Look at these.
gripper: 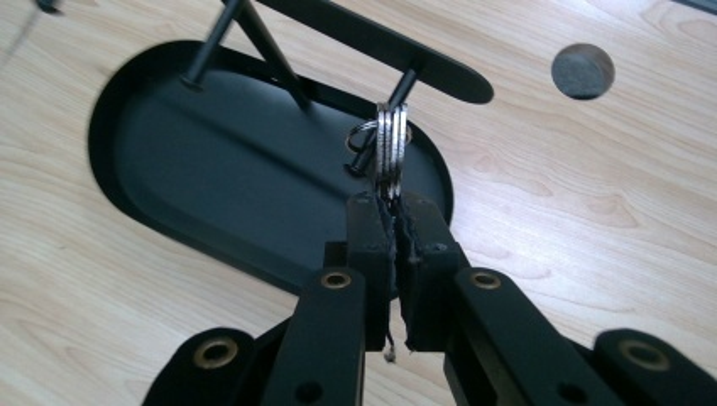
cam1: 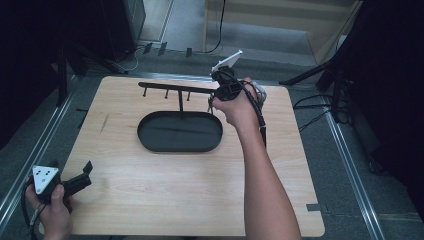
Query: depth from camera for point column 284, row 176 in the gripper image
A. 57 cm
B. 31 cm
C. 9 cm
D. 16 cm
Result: B
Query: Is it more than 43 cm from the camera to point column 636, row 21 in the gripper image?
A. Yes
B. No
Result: B
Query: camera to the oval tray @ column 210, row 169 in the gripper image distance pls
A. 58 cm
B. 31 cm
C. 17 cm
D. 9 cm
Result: B
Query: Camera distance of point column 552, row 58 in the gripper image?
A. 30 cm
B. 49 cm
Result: A
